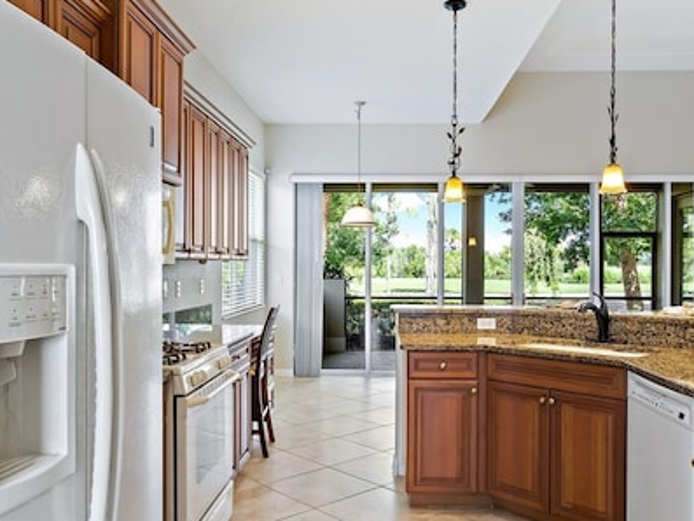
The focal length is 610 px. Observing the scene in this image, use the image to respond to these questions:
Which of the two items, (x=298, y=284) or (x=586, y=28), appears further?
(x=298, y=284)

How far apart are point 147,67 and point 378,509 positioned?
254cm

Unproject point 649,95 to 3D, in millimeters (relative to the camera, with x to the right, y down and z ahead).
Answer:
(3393, -1844, 6755)

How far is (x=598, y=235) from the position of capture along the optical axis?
700 cm

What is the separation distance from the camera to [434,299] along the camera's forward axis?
24.1 ft

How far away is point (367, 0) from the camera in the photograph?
381 centimetres

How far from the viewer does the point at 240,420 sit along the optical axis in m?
3.76

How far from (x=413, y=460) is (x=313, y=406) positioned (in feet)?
8.74

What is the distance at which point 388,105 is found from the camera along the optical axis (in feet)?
21.3

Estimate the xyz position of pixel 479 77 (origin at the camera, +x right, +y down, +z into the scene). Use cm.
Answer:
(118, -161, 540)

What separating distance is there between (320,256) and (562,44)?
11.5ft

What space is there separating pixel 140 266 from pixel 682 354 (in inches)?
107

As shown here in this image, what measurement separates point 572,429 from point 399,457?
1295mm

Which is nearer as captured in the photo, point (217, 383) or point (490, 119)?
point (217, 383)

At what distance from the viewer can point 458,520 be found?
3186 mm

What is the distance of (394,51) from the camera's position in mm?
4784

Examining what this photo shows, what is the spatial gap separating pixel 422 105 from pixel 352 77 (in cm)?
121

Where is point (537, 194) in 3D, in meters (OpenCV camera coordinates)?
(2.25, -0.77, 7.11)

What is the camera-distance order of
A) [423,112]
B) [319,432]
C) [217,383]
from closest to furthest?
[217,383] < [319,432] < [423,112]

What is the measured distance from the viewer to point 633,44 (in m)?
6.22

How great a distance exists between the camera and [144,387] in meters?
1.43

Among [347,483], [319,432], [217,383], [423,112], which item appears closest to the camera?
[217,383]

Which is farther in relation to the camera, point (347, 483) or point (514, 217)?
point (514, 217)
